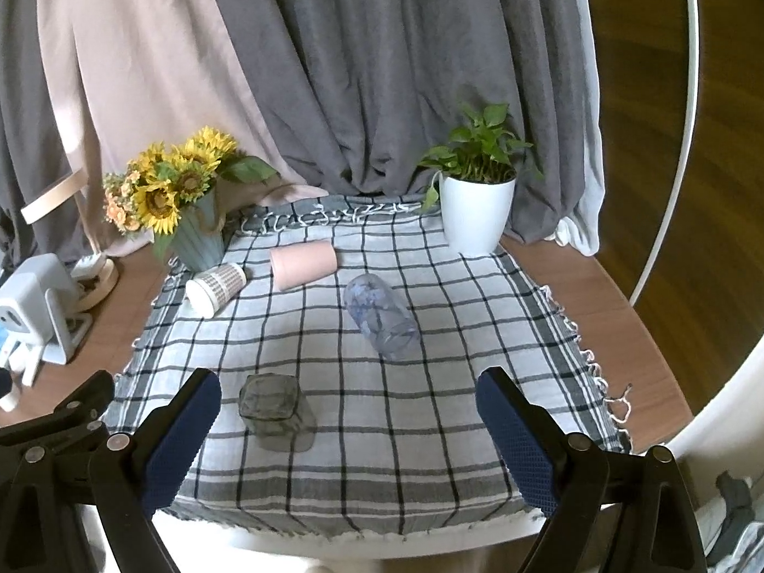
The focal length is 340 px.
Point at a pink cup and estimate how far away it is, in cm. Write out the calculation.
Position in the image: (304, 263)
Opposite edges: (272, 270), (336, 258)
Size in pixels = √((336 - 272)² + (270 - 258)²) = 65 px
Real size ≈ 11.1 cm
Distance from the camera = focal length × real size / size in pixels = 340 × 11.1 / 65 = 58.1 cm
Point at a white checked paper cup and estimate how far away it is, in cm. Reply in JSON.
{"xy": [213, 287], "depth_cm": 52.8}
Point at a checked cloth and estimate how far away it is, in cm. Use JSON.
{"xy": [402, 456], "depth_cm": 33.6}
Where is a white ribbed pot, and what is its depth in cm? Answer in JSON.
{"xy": [475, 211], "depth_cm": 53.2}
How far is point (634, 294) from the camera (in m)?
0.438
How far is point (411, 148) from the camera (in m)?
0.633
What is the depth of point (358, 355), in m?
0.458
